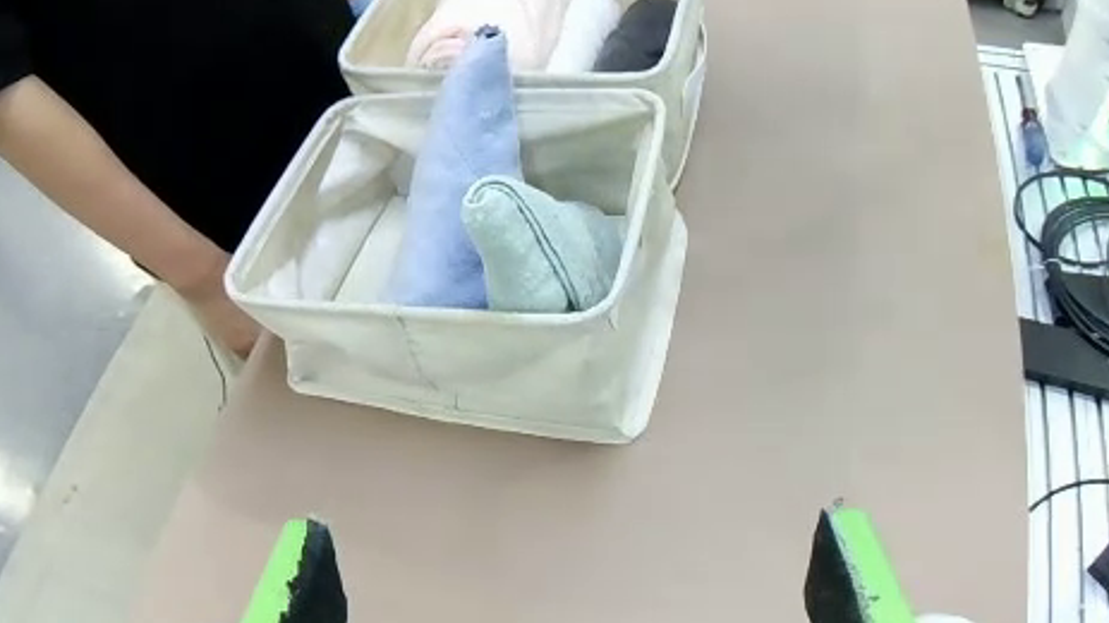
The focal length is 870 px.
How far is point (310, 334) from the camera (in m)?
0.57
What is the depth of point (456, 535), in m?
0.56
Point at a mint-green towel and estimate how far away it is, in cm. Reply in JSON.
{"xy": [540, 243], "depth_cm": 50.4}
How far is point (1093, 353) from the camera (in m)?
0.71
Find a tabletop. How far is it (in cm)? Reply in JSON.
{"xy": [822, 317], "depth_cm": 62.7}
